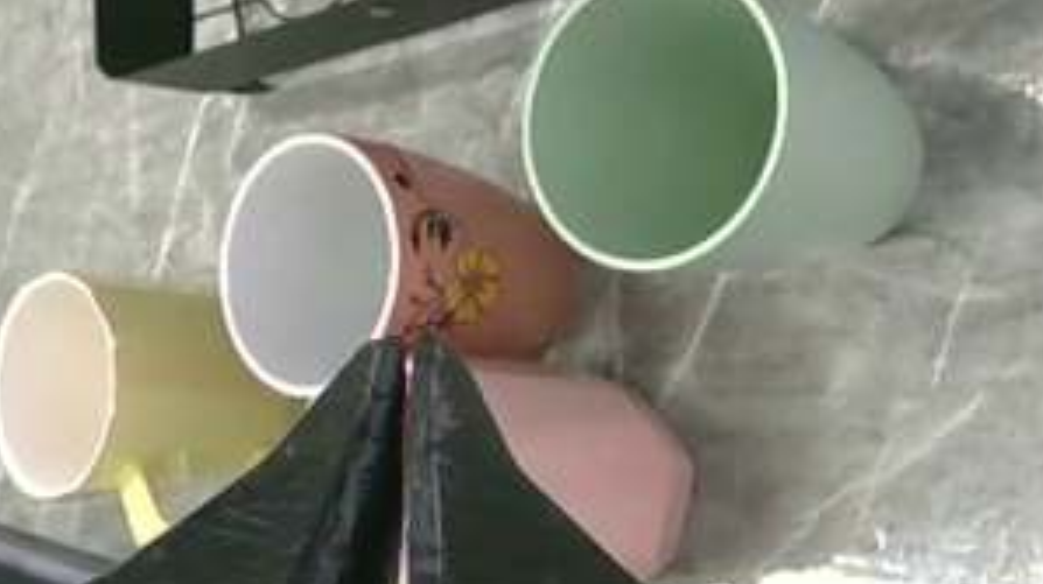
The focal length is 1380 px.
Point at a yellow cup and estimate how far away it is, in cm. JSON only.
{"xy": [127, 389], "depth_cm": 47.4}
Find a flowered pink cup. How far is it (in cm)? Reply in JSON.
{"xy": [362, 239], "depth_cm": 46.4}
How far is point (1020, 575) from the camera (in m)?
0.370
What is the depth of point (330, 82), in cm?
57.6
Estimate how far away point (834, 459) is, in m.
0.410
